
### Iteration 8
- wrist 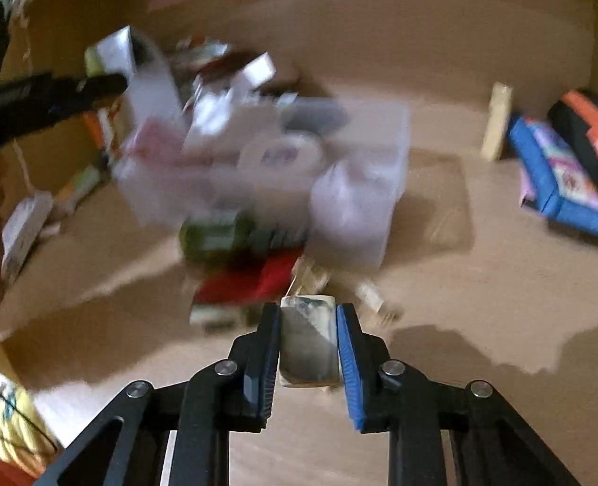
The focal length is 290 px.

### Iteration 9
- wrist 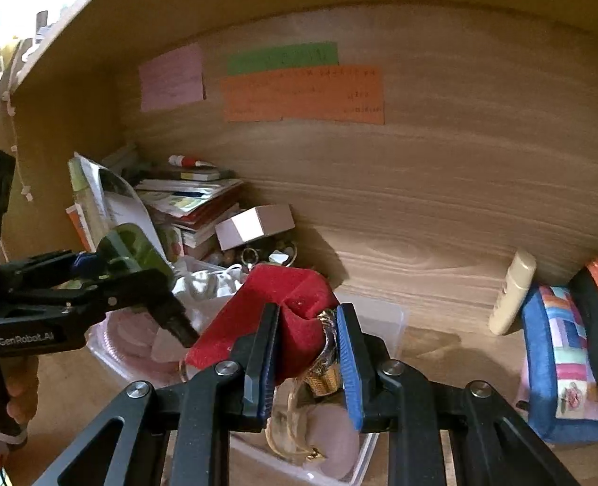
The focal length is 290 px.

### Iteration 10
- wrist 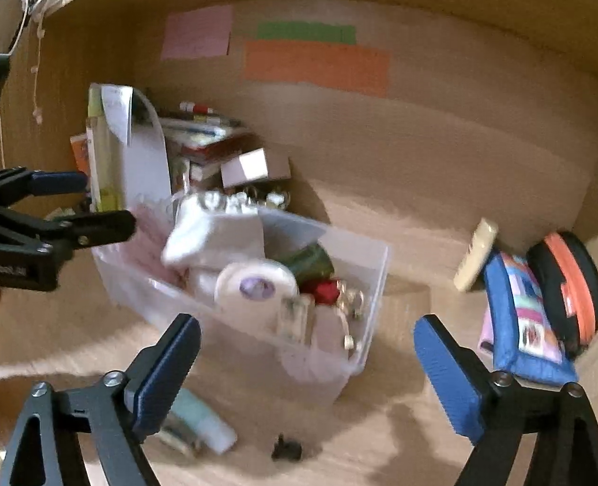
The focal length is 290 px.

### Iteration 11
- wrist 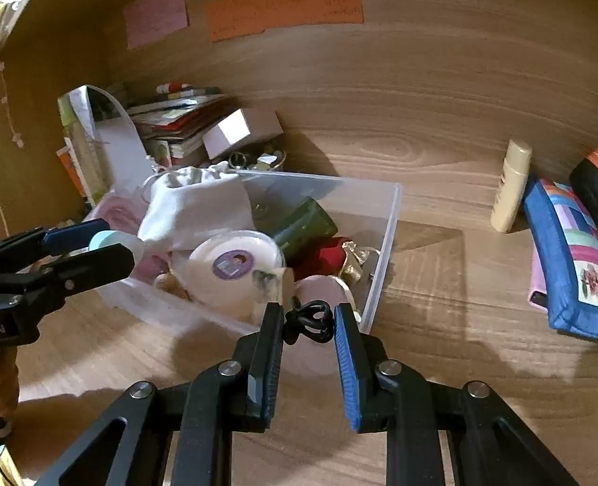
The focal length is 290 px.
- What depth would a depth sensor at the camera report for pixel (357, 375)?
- 3 inches
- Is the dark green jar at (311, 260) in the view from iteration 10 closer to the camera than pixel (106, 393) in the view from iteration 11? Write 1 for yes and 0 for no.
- 0
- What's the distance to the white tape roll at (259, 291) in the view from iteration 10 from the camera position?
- 9 inches
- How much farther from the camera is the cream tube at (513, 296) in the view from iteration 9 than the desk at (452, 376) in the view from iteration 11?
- 3 inches
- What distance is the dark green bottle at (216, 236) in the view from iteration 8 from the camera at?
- 8 inches
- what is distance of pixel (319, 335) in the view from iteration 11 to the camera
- 4 inches
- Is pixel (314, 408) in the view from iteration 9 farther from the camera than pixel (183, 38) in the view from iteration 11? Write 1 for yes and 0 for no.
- 0
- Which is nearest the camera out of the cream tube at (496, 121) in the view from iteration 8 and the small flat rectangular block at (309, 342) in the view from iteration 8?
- the small flat rectangular block
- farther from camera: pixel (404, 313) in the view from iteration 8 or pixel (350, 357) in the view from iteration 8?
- pixel (404, 313) in the view from iteration 8
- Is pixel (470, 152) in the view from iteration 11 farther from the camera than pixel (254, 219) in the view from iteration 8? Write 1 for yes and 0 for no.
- 1
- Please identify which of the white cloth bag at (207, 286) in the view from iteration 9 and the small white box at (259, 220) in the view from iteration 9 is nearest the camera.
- the white cloth bag
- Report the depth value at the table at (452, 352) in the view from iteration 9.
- 11 inches
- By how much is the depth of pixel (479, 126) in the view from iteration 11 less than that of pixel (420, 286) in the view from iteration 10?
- 4 inches
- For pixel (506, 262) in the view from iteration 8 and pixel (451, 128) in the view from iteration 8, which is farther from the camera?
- pixel (451, 128) in the view from iteration 8
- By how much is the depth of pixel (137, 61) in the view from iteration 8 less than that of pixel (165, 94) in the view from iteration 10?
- 5 inches
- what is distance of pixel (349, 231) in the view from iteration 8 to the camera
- 8 inches
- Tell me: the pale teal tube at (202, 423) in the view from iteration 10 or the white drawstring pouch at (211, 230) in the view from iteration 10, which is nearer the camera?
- the pale teal tube
